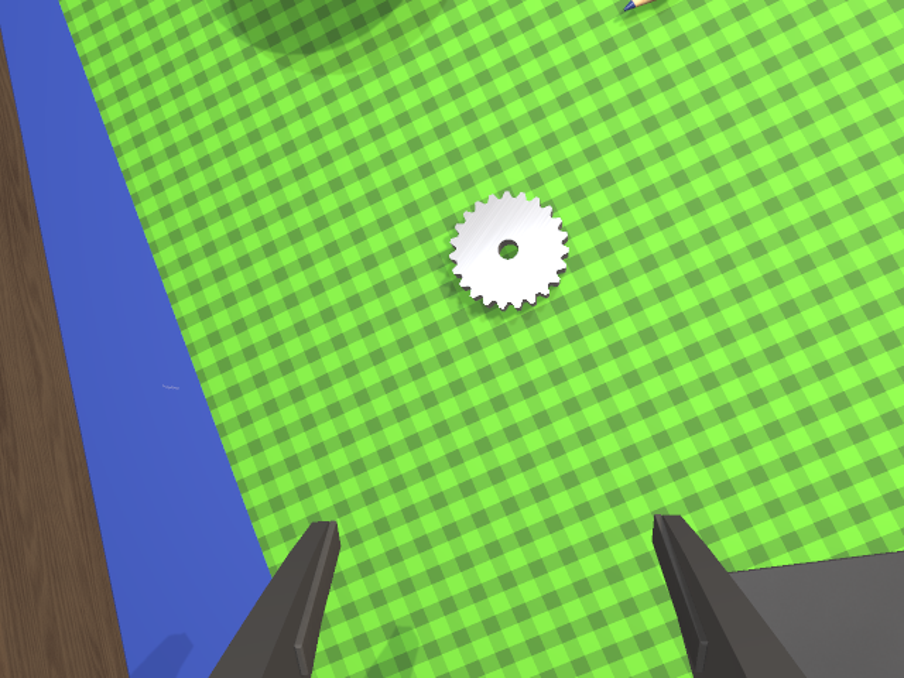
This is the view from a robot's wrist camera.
The planar move that aligns the end effector with the gear is 7 millimetres right and 24 millimetres up.
Comparing the spot at pixel (536, 81) with the spot at pixel (307, 277), the fingertips are nearer to the spot at pixel (307, 277).
The remaining forward travel before the fingers are even with the gear is 132 millimetres.
